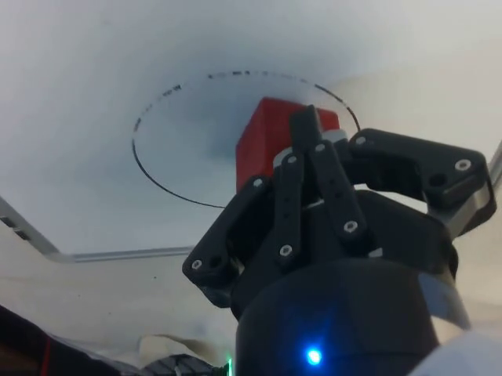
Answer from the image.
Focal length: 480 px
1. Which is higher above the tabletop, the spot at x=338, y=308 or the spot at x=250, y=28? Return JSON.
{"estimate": "spot at x=338, y=308"}
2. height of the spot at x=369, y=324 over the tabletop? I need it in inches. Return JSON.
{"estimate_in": 6.9}
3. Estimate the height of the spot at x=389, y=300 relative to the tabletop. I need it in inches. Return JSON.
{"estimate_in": 6.6}
